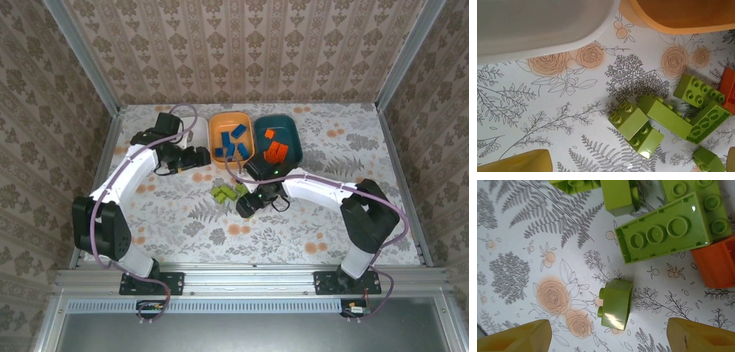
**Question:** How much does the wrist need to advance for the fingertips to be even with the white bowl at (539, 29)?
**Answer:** 0.133 m

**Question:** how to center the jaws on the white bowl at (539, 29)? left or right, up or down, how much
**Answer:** 0.093 m to the left; 0.026 m up

